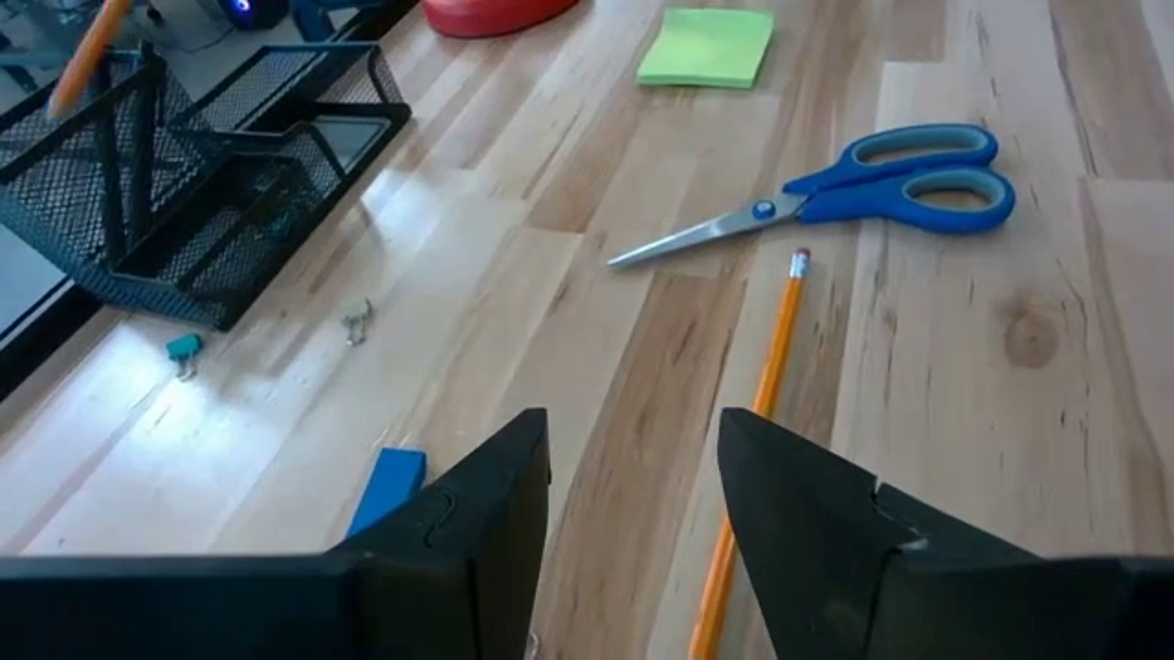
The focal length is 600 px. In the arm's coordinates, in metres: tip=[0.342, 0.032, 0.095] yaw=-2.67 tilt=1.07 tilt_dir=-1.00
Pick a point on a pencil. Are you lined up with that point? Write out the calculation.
Pencil: pixel (707, 629)
Where the gripper would land if it went straight down: (686, 612)
Error right in the picture ≈ 0.006 m
Error up in the picture ≈ -0.005 m
Picture right, in the arm's axes = (cos(yaw), sin(yaw)) = (cos(-2.67), sin(-2.67)) = (-0.891, -0.454)
Picture up, in the arm's axes = (-sin(yaw), cos(yaw)) = (0.454, -0.891)
Move = error right × picture right + error up × picture up = 0.006 × (-0.891, -0.454) + (-0.005) × (0.454, -0.891) = (-0.008, 0.002) m
Target = tip + move = (0.342, 0.032) + (-0.008, 0.002) = (0.334, 0.034) m
Distance to move = √((-0.008)² + 0.002²) = 0.008 m
Lined up (within 0.02 m)? 0.008 < 0.02, so yes
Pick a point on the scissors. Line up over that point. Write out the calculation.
Scissors: pixel (866, 189)
Where the gripper would land if it went straight down: (686, 612)
Error right in the picture ≈ 0.105 m
Error up in the picture ≈ 0.177 m
Picture right, in the arm's axes = (cos(yaw), sin(yaw)) = (cos(-2.67), sin(-2.67)) = (-0.891, -0.454)
Picture up, in the arm's axes = (-sin(yaw), cos(yaw)) = (0.454, -0.891)
Move = error right × picture right + error up × picture up = 0.105 × (-0.891, -0.454) + 0.177 × (0.454, -0.891) = (-0.013, -0.205) m
Target = tip + move = (0.342, 0.032) + (-0.013, -0.205) = (0.329, -0.173) m
Distance to move = √((-0.013)² + (-0.205)²) = 0.205 m
Lined up before the move (within 0.02 m)? 0.205 ≥ 0.02, so no
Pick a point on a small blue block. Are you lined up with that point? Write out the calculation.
Small blue block: pixel (400, 464)
Where the gripper would land if it went straight down: (686, 612)
Error right in the picture ≈ -0.108 m
Error up in the picture ≈ 0.061 m
Picture right, in the arm's axes = (cos(yaw), sin(yaw)) = (cos(-2.67), sin(-2.67)) = (-0.891, -0.454)
Picture up, in the arm's axes = (-sin(yaw), cos(yaw)) = (0.454, -0.891)
Move = error right × picture right + error up × picture up = -0.108 × (-0.891, -0.454) + 0.061 × (0.454, -0.891) = (0.124, -0.005) m
Target = tip + move = (0.342, 0.032) + (0.124, -0.005) = (0.466, 0.027) m
Distance to move = √(0.124² + (-0.005)²) = 0.124 m
Lined up (within 0.02 m)? 0.124 ≥ 0.02, so no
